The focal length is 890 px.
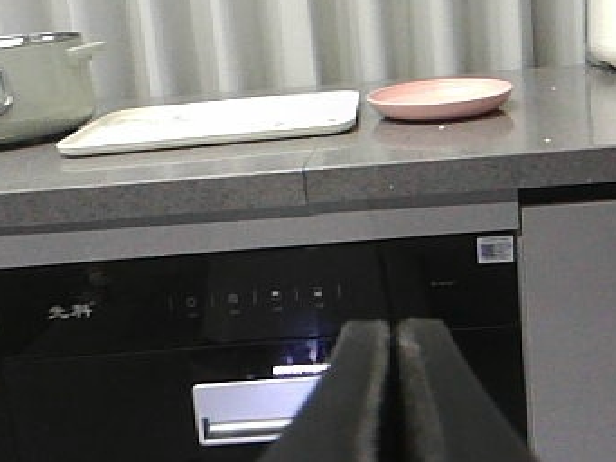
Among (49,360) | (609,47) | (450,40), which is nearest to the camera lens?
(49,360)

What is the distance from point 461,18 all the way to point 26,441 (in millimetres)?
941

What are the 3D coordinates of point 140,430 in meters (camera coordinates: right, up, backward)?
(-0.190, -0.228, -1.082)

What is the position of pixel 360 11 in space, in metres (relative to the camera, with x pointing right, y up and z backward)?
(0.089, 0.376, -1.515)

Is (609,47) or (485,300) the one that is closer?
(485,300)

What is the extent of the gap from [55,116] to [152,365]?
1.311ft

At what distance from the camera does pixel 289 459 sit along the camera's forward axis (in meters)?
0.09

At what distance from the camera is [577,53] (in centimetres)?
151.7

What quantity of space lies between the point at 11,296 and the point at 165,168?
0.22 m

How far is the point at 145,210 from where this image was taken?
982mm

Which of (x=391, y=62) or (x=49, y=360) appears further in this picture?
(x=391, y=62)

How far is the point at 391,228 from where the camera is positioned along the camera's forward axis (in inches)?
38.10

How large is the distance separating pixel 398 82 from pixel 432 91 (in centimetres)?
27.9

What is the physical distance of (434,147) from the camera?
98.6cm

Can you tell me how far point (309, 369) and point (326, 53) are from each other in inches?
27.99

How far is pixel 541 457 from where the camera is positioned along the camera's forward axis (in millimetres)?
1031

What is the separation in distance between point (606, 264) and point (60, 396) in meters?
0.63

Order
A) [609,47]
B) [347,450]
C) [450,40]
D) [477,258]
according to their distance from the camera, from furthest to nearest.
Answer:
[450,40] → [609,47] → [477,258] → [347,450]

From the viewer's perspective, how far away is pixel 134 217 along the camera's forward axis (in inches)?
38.79

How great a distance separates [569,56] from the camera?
1525mm

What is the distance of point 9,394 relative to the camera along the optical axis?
1084 millimetres

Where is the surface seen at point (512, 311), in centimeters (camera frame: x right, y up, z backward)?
(22.5, -8.9, -98.3)
